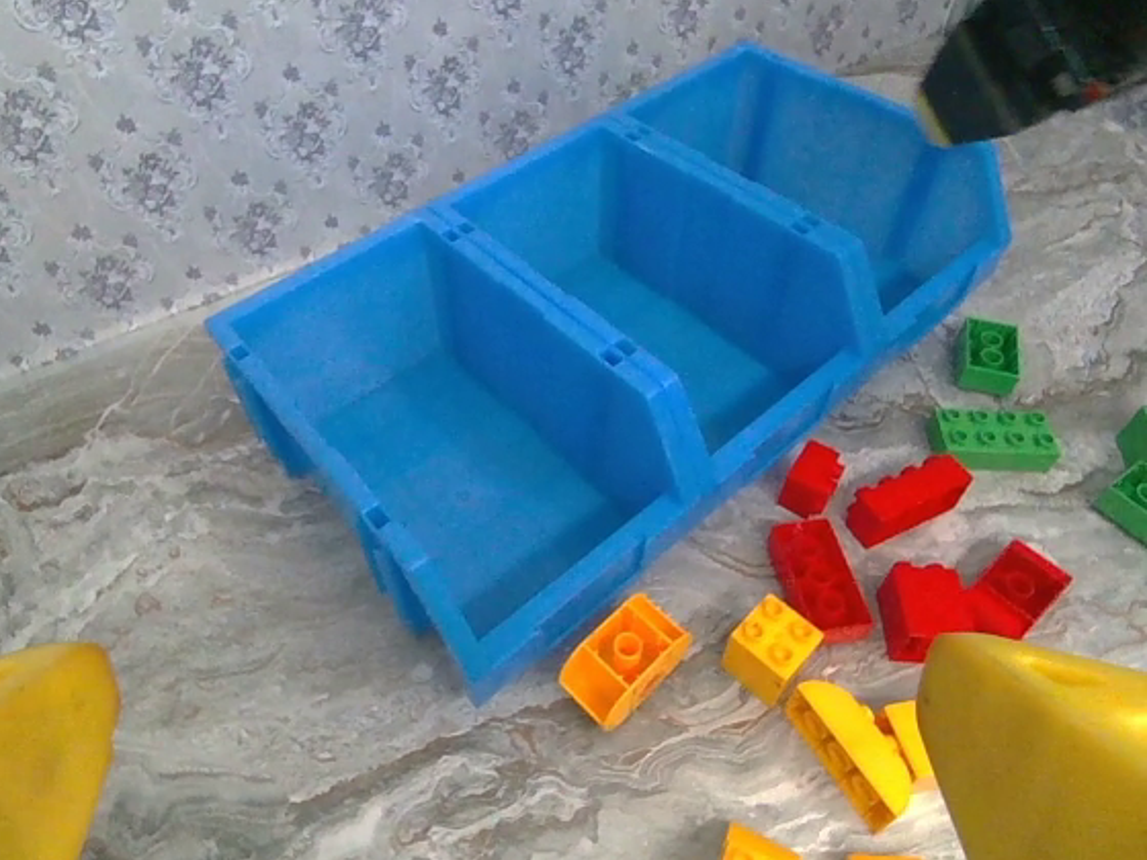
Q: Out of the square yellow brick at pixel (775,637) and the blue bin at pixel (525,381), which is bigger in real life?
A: The blue bin
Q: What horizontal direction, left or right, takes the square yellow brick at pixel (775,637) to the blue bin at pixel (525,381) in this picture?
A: Left
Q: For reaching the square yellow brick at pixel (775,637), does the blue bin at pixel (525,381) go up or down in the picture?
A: Down
